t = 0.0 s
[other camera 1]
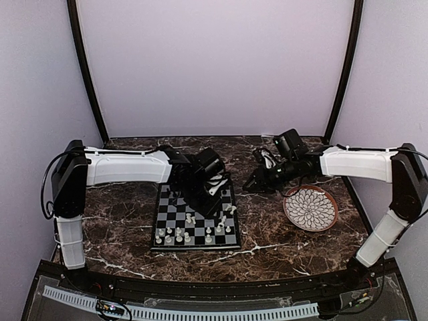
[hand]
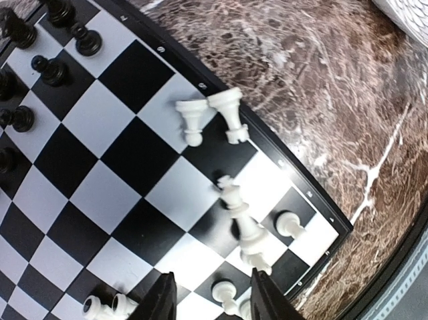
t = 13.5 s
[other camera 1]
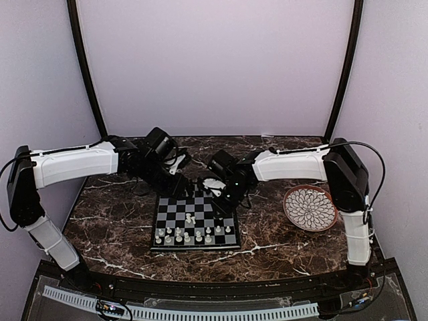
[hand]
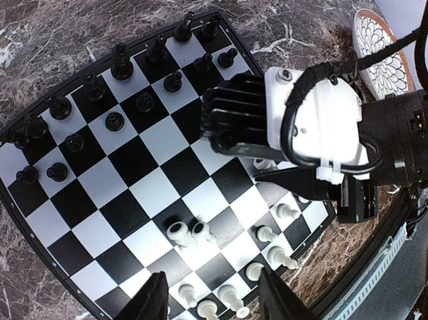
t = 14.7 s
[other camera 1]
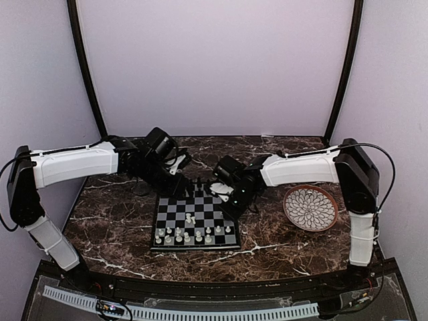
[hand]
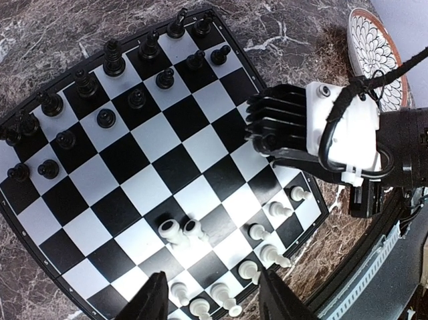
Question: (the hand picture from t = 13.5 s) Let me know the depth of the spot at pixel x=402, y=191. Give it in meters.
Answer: 0.343 metres

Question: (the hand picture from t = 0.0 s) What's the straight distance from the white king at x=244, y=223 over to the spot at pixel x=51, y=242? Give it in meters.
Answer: 0.121 metres

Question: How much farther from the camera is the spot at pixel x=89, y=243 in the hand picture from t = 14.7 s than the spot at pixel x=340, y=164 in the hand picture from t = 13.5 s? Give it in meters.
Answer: 0.063 metres

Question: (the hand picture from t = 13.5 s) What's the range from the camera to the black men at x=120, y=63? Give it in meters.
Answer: 0.153 metres

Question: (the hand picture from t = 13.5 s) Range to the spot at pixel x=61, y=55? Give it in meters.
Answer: 0.174 metres

